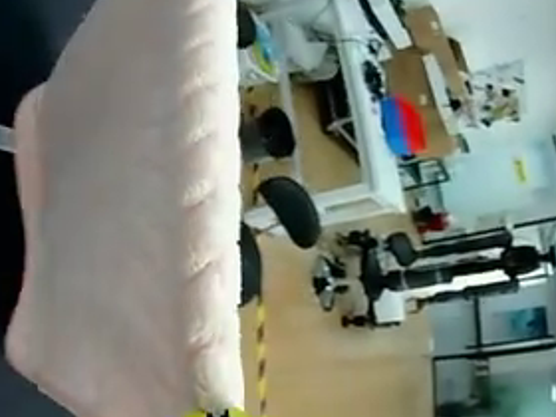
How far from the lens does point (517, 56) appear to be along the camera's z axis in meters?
3.089

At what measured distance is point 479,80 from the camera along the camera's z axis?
346.6 centimetres

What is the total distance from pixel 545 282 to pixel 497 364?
1.084 metres

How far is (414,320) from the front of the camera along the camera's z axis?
13.233ft

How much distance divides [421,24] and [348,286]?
189.8 cm

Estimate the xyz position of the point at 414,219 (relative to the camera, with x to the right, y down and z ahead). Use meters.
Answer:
(1.628, 0.095, 4.828)

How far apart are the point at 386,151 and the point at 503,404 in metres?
3.649

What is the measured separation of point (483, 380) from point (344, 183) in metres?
2.851

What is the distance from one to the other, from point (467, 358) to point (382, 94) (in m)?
3.538

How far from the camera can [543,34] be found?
2.774 m

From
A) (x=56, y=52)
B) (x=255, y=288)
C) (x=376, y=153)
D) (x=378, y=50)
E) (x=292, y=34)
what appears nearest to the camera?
(x=56, y=52)

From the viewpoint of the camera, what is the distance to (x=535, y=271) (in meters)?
2.314

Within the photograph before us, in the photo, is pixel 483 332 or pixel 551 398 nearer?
pixel 551 398

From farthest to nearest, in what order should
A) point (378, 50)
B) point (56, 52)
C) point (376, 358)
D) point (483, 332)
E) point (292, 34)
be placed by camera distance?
point (483, 332) > point (376, 358) > point (292, 34) > point (378, 50) > point (56, 52)

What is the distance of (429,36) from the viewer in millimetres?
2634

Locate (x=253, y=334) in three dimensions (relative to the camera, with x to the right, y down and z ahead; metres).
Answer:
(-0.110, 0.582, 1.876)

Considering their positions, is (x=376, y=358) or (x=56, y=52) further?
(x=376, y=358)

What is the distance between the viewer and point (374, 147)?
1.692m

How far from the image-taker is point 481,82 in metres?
3.485

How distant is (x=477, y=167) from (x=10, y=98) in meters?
5.170

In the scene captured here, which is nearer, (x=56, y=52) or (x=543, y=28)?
(x=56, y=52)

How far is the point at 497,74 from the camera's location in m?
3.363

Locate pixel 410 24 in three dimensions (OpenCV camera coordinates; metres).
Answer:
(0.952, -1.309, 2.662)
